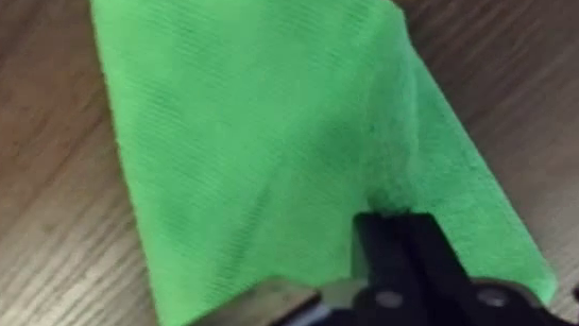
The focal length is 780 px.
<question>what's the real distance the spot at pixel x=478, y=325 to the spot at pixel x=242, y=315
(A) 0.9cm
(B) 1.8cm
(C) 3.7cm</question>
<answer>(C) 3.7cm</answer>
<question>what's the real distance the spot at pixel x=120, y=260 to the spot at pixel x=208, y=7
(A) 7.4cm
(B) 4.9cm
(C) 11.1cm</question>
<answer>(C) 11.1cm</answer>
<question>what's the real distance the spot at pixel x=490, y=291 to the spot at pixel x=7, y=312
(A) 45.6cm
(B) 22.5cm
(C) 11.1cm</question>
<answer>(B) 22.5cm</answer>
